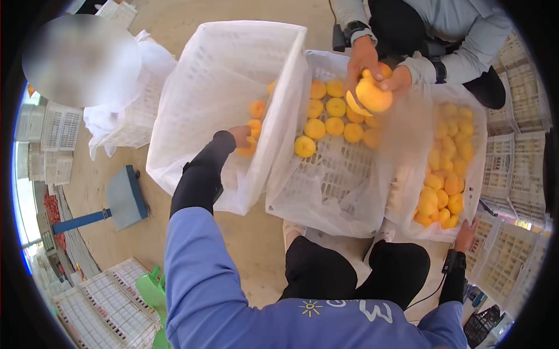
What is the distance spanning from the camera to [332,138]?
618 millimetres

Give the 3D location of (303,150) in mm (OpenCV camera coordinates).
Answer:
(64, -75, 611)

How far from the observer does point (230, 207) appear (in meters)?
0.392

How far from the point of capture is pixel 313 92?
59.3 centimetres

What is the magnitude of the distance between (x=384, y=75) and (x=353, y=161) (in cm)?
40.9

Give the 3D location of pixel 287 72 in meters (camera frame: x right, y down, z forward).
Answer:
(0.006, -0.231, 0.364)

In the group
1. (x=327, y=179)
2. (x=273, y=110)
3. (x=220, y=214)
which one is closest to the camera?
(x=273, y=110)

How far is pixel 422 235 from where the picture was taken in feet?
1.137

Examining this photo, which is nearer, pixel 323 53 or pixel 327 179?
pixel 323 53

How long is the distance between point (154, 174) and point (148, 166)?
1.58 inches

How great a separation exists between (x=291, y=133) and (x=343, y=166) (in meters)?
0.241

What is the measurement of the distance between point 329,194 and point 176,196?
515 mm

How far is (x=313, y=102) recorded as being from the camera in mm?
600

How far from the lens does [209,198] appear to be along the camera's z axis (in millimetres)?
293

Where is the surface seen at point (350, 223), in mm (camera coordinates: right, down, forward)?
(197, 152, 495)

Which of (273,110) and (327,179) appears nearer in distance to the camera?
(273,110)

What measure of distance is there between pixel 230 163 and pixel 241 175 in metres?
0.102

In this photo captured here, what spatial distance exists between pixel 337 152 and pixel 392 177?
219 millimetres

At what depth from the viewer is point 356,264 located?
654 mm

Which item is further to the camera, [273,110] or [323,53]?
[323,53]

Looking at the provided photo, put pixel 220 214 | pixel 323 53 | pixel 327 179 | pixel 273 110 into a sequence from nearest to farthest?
1. pixel 273 110
2. pixel 323 53
3. pixel 327 179
4. pixel 220 214

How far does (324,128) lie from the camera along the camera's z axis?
1.970 feet

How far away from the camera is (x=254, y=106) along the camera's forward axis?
0.621 meters
